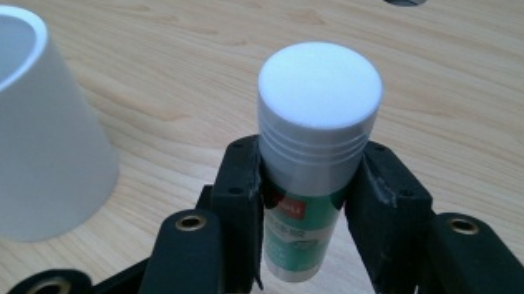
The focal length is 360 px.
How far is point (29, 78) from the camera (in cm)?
15.0
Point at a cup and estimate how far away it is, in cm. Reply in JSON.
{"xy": [0, 123], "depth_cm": 14.6}
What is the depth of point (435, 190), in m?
0.22
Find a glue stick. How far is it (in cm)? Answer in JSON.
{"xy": [315, 148], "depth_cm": 7.5}
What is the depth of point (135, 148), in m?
0.24
